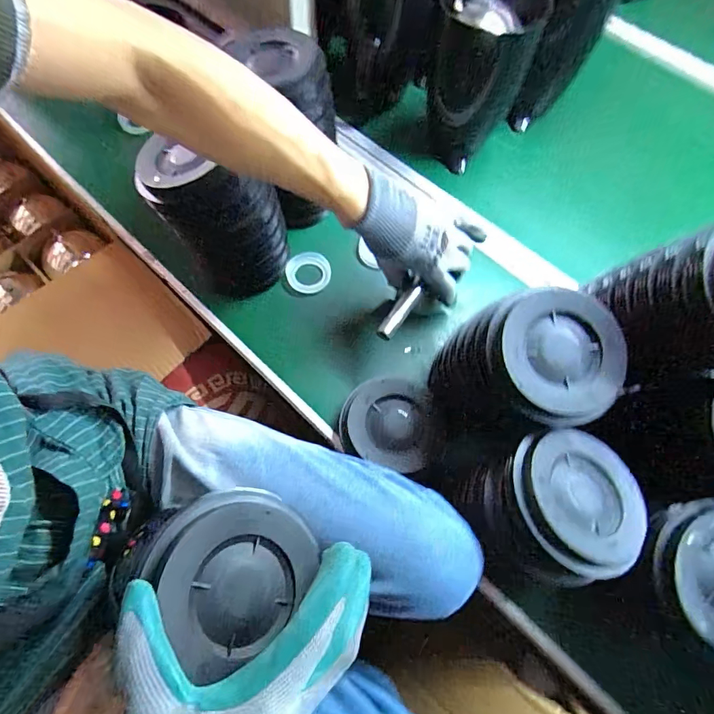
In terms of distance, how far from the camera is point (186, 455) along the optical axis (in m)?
0.39

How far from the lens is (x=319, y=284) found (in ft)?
1.90

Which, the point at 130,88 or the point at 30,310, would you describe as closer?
the point at 130,88

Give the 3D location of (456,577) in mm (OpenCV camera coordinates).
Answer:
(77, 174, 337)

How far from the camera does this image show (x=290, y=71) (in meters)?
0.49

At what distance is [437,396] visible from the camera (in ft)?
1.59

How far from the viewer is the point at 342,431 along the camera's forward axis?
495 millimetres

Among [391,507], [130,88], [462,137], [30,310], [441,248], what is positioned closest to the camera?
[130,88]

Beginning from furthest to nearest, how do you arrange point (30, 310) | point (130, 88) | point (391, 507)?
point (30, 310) → point (391, 507) → point (130, 88)

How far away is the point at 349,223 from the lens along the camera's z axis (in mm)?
431

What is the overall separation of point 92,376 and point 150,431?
4.03 inches

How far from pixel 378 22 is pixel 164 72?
1.550 feet

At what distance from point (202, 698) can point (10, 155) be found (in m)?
0.88

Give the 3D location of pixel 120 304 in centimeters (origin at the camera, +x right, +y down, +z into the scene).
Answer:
(-35.2, -7.6, 63.5)

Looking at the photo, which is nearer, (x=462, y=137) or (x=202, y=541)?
(x=202, y=541)

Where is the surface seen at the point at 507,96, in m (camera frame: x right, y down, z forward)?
(0.214, -0.371, 0.662)

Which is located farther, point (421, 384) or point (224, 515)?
point (421, 384)

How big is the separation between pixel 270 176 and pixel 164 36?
120 mm

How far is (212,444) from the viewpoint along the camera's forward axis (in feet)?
1.31

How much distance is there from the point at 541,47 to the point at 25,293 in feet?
2.59

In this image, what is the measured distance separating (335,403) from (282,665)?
33.7 centimetres

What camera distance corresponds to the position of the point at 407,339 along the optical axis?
562 millimetres

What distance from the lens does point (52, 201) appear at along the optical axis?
71.5 cm
